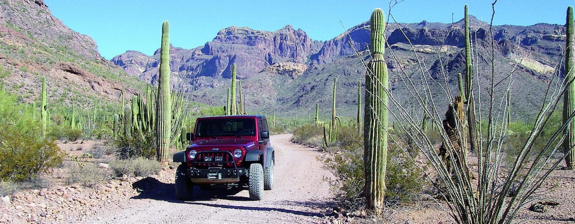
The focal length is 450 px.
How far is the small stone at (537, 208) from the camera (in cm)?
735.2
